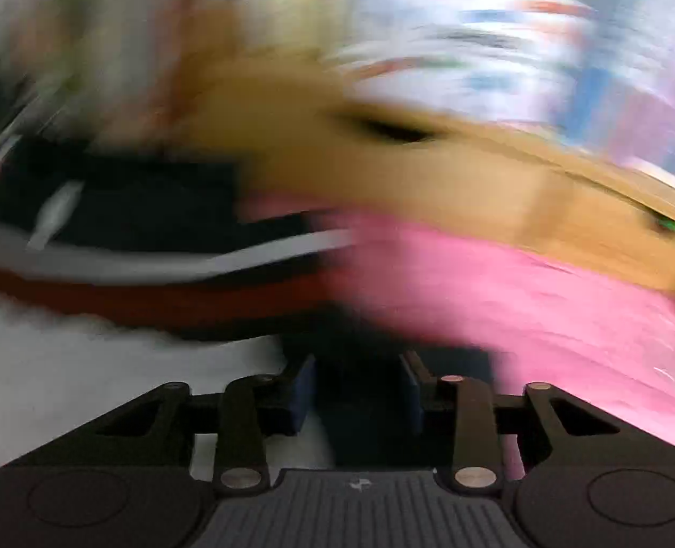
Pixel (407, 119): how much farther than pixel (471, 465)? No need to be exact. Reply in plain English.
192 mm more distance.
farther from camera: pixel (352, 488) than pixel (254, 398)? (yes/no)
No.
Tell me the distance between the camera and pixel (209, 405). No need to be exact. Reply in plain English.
I'd say 85 mm.
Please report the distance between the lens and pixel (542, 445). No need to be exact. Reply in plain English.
Depth: 65 mm.
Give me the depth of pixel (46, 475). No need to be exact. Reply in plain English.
It's 48 mm away.
